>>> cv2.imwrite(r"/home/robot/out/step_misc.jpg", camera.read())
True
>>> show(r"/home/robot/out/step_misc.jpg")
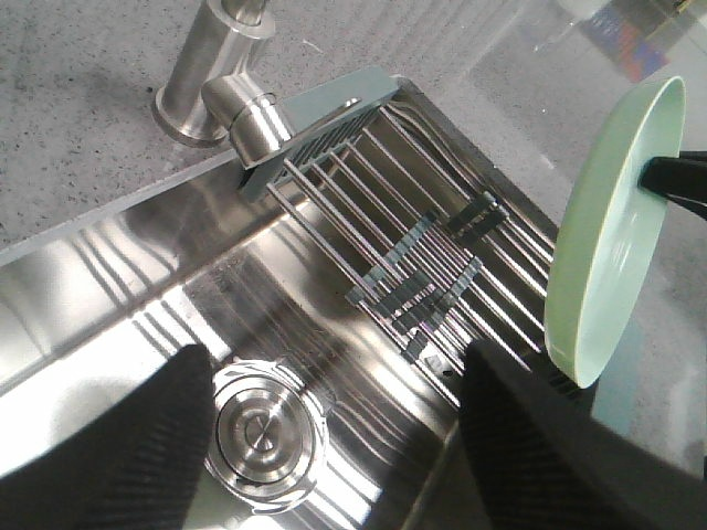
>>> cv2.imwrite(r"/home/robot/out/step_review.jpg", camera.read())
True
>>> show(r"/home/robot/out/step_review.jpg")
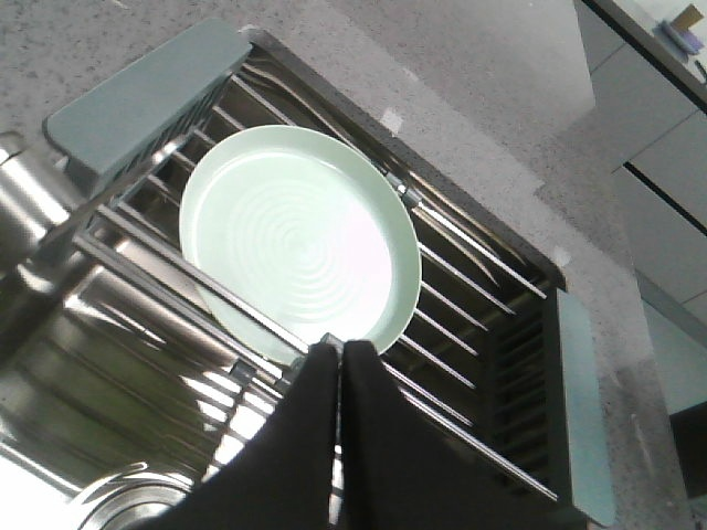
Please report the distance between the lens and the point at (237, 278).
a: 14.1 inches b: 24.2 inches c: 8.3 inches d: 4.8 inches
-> a
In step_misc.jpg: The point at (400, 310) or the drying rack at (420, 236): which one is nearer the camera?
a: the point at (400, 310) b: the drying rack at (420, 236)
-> a
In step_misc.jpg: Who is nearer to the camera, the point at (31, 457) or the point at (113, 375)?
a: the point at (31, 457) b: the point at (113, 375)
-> a
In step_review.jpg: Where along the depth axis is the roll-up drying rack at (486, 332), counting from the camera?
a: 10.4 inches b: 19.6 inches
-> b
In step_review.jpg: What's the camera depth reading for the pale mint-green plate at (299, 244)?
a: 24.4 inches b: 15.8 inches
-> b
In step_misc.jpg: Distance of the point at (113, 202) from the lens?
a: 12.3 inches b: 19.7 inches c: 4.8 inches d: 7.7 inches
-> a
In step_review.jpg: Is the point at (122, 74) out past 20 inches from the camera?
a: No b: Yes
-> a
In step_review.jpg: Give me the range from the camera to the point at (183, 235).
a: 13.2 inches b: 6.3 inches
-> a
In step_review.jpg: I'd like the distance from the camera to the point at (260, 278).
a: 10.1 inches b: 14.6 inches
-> b
